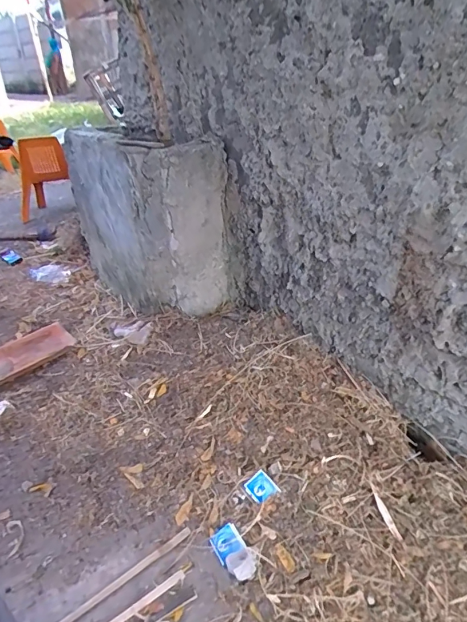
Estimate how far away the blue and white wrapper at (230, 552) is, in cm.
87.7
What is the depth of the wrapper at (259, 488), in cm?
97.4
